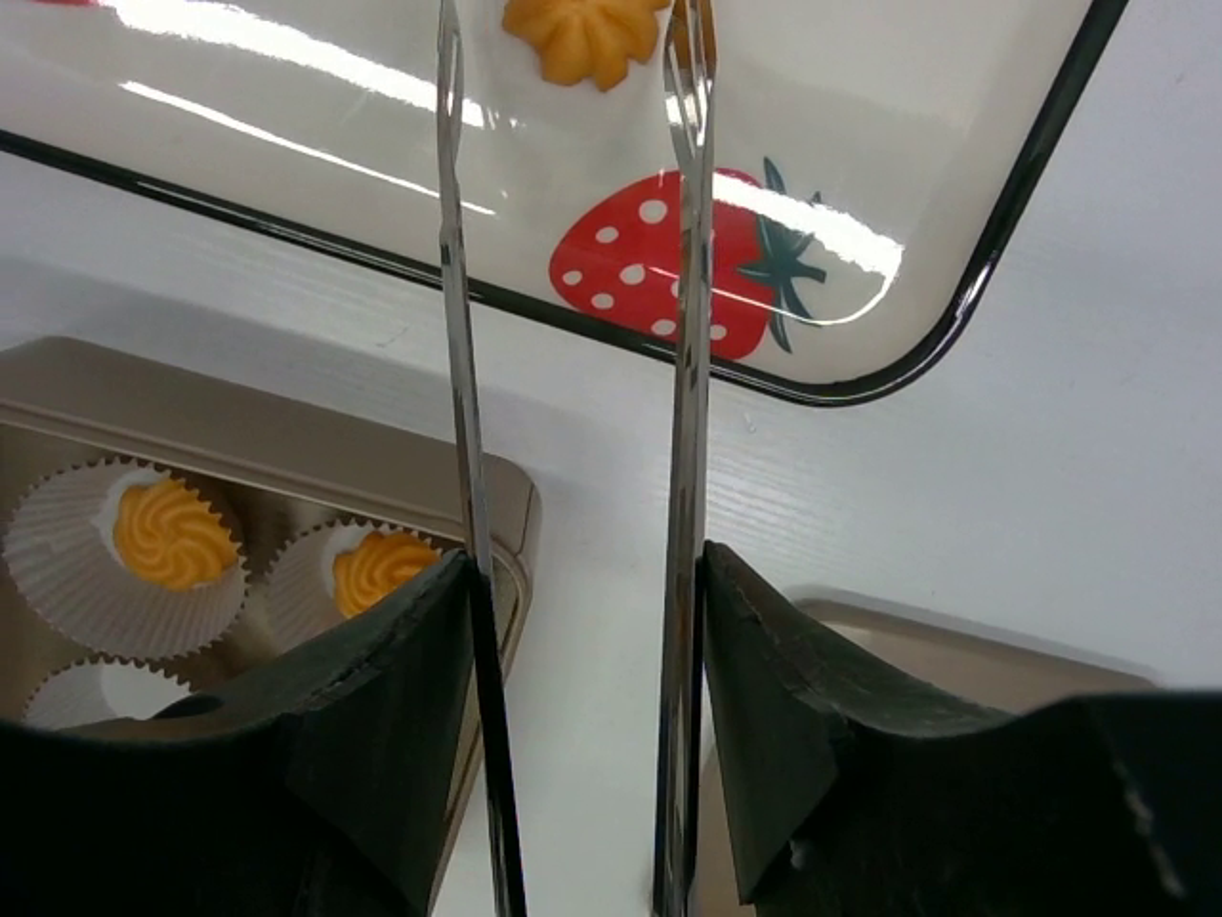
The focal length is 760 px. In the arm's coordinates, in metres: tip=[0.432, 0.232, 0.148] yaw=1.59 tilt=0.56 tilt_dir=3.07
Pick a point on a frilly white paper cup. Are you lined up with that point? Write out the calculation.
Frilly white paper cup: pixel (69, 574)
Spot straight below the gripper: (581, 416)
Offset right in the picture ≈ -0.174 m
Offset up in the picture ≈ -0.048 m
Picture right, in the arm's axes = (cos(yaw), sin(yaw)) = (cos(1.59), sin(1.59)) = (-0.019, 1.000)
Picture up, in the arm's axes = (-sin(yaw), cos(yaw)) = (-1.000, -0.019)
Move = offset right × picture right + offset up × picture up = -0.174 × (-0.019, 1.000) + (-0.048) × (-1.000, -0.019) = (0.051, -0.173) m
Target = tip + move = (0.432, 0.232) + (0.051, -0.173) = (0.483, 0.059) m
Length of the move = √(0.051² + (-0.173)²) = 0.180 m
Lined up (within 0.02 m)? 0.180 ≥ 0.02, so no
